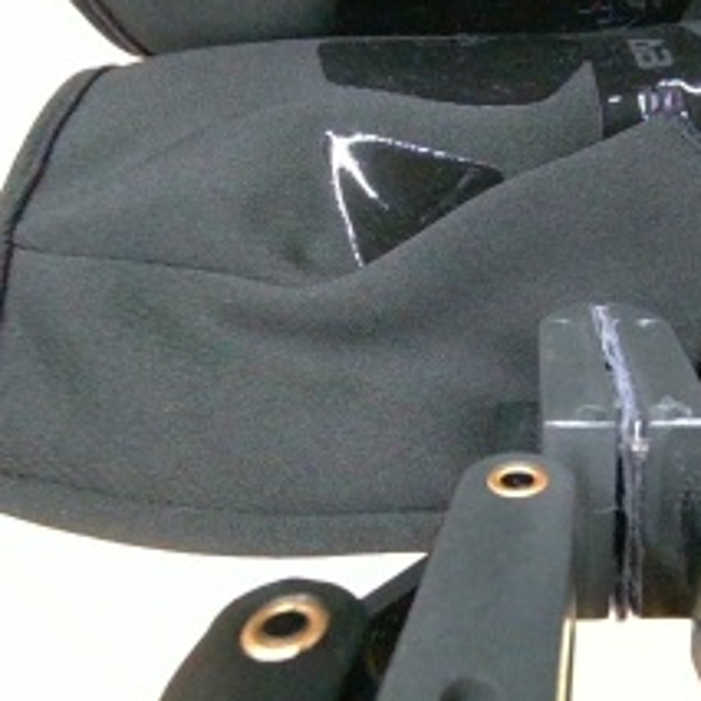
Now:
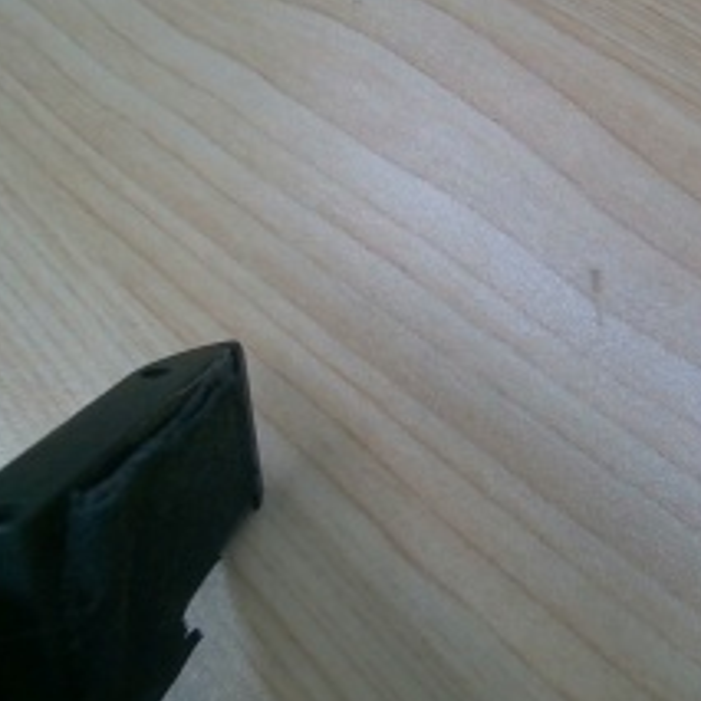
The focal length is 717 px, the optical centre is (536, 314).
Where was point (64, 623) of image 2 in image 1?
on the gripper
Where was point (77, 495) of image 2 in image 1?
on the gripper
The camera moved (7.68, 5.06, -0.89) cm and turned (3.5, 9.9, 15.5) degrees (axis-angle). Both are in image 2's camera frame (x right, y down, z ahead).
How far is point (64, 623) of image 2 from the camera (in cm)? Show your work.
In image 1: it moves with the camera, so can't triangulate
Depth by eye ≈ 5.5 cm
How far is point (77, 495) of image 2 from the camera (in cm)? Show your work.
In image 1: it moves with the camera, so can't triangulate
Depth by eye ≈ 5.7 cm
